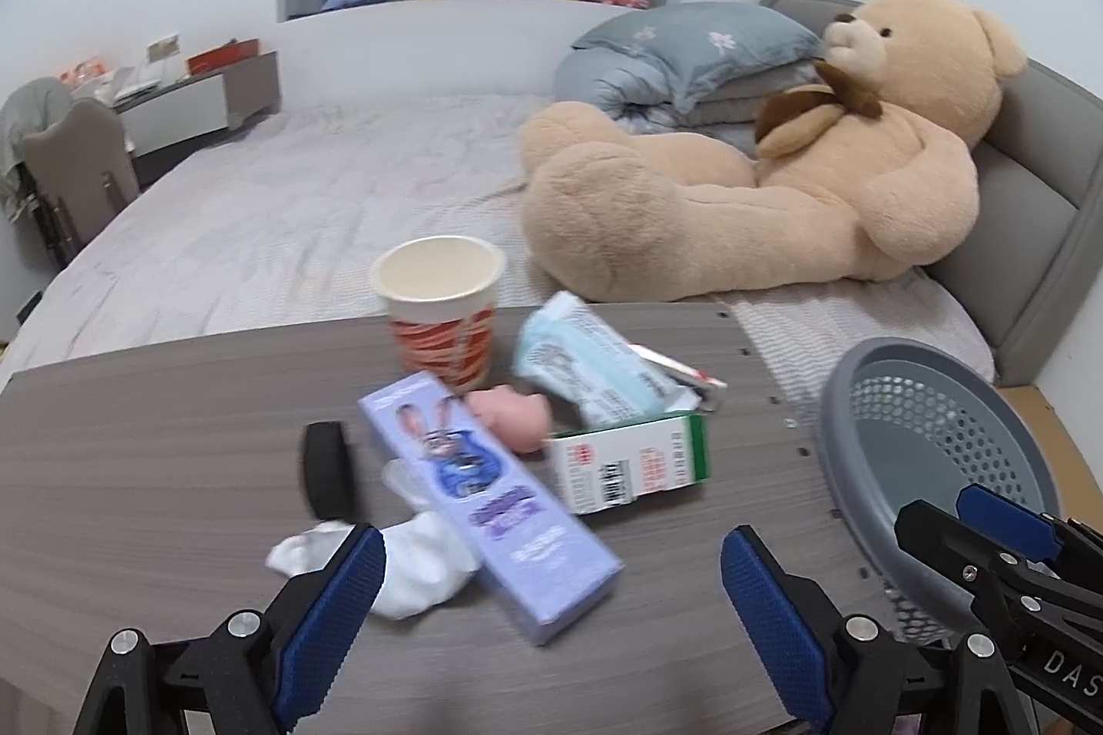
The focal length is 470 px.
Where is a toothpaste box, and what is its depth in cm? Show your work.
Pixel: (602, 468)
Edge pixels: (623, 425), (636, 496)
Size in pixels = sqrt((636 - 623)^2 + (496 - 425)^2) = 72 px
Actual size: about 3.6 cm
Distance = focal length * actual size / size in pixels = 470 * 3.6 / 72 = 23.5 cm
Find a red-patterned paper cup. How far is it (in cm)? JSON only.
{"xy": [436, 284], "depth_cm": 27.2}
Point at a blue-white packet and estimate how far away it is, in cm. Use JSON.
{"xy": [568, 350], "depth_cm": 26.2}
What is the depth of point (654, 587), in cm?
21.1
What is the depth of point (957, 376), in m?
0.32
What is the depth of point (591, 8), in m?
1.23
